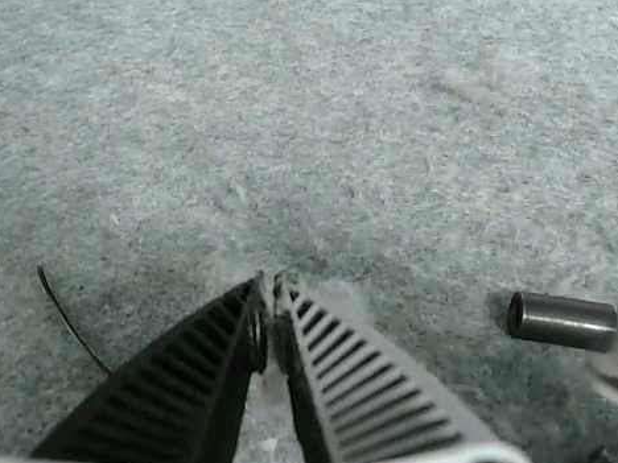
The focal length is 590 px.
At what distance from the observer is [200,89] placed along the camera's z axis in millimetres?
305

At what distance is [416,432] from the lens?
87 mm

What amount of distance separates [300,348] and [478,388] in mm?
128

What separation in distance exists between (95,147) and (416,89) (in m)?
0.164

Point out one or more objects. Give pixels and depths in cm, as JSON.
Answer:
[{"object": "grey mat", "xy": [263, 91], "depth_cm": 30.6}]

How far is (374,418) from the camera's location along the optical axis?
0.297 ft

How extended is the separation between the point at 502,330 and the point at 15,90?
25.9 cm

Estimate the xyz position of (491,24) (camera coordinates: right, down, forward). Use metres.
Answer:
(0.106, -0.121, 0.346)

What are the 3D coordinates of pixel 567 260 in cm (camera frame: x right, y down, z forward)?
(10.6, 1.2, 25.0)

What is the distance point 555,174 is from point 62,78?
0.250 m

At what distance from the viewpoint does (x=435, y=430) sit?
0.285ft

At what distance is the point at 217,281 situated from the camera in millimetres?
238

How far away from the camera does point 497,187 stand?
0.892ft

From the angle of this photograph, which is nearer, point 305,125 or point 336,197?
point 336,197

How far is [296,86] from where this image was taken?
1.014 feet

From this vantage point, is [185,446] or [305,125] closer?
[185,446]

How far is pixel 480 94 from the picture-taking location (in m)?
0.310

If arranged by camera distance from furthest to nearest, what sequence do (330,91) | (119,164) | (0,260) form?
(330,91), (119,164), (0,260)
